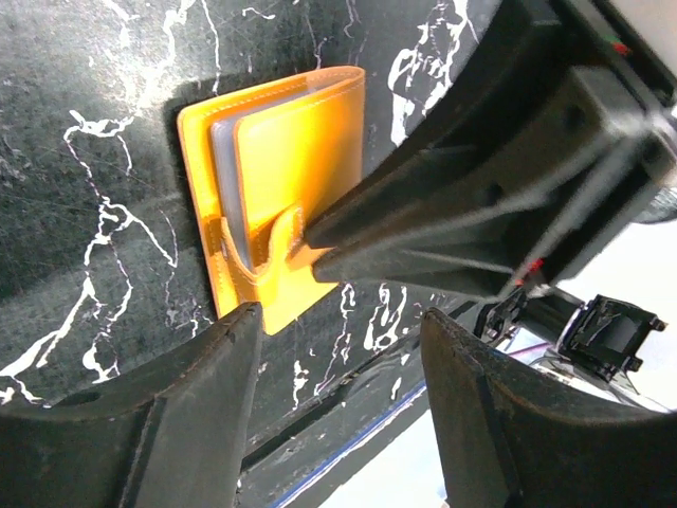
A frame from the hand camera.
Between the spot at pixel (94, 195) and the spot at pixel (328, 319), the one more in the foreground is the spot at pixel (94, 195).
The spot at pixel (501, 119) is at a depth of 0.162 metres.
Of the spot at pixel (159, 267) and the spot at pixel (491, 400), the one farther from the camera is the spot at pixel (159, 267).
From the lens, the spot at pixel (481, 47) is about 0.156 metres away.
Looking through the camera, the spot at pixel (76, 292) is about 0.160 metres away.
